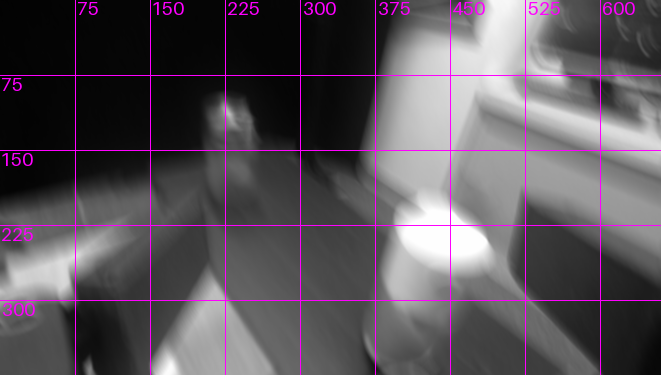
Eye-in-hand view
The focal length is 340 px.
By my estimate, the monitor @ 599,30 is 146.8 centimeters from the camera.
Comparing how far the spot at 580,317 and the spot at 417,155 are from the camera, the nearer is the spot at 580,317.
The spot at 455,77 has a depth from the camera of 166.3 centimeters.
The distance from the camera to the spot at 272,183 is 49.6 centimeters.
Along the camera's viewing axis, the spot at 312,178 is 52.5 centimeters out.
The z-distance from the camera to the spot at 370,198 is 208.4 centimeters.
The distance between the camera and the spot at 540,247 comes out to 8.7 centimeters.
